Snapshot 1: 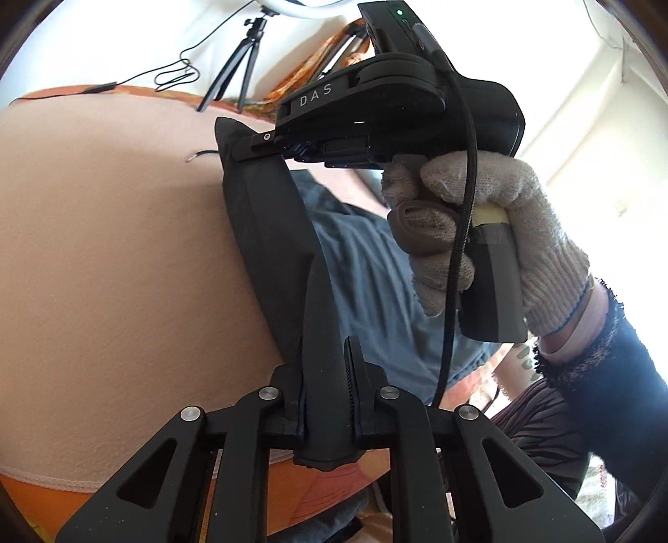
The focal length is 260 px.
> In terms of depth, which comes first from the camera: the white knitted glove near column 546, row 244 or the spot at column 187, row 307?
the white knitted glove near column 546, row 244
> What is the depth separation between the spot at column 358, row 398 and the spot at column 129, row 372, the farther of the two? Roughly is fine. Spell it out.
one inch
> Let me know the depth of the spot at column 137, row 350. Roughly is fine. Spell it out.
four inches
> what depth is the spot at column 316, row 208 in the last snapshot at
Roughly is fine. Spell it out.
eleven inches
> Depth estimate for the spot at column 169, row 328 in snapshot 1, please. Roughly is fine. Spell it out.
five inches
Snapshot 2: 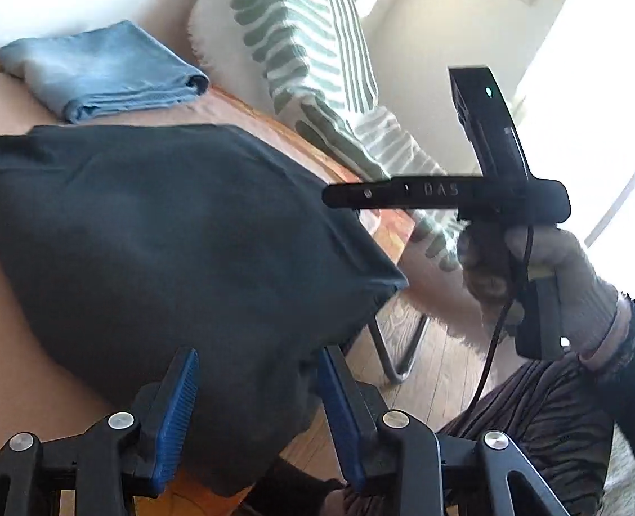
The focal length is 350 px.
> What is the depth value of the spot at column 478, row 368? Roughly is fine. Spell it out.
forty-one inches
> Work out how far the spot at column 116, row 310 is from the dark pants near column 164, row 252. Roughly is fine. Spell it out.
two inches
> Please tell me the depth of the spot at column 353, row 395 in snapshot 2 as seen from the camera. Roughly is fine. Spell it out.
three inches
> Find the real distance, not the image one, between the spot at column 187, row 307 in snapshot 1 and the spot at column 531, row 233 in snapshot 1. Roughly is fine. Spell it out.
eight inches
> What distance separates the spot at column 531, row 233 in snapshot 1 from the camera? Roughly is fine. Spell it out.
four inches
